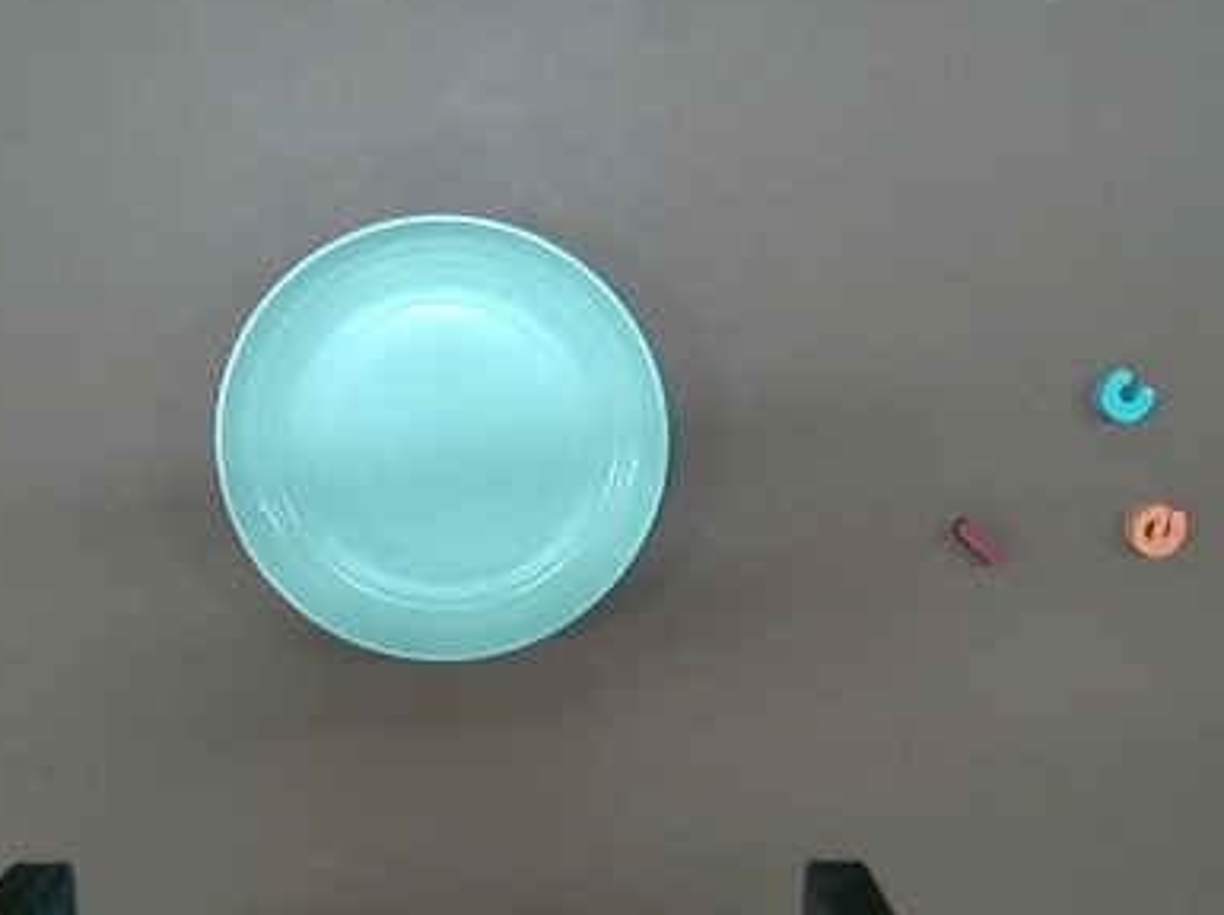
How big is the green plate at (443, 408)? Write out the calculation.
Physical size ≈ 19.7 cm
Opposite edges: (217, 438), (666, 438)
Size in pixels = 666 − 217 = 449 px
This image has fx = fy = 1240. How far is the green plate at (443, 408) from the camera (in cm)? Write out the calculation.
Distance from the camera = focal length × physical size / size in pixels = 1240 × 19.7 / 449 = 54.4 cm
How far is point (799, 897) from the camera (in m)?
0.602
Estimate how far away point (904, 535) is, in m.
0.579
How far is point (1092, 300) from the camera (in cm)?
56.6
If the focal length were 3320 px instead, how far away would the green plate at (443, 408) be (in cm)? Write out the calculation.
Distance from the camera = focal length × physical size / size in pixels = 3320 × 19.7 / 449 = 145.7 cm
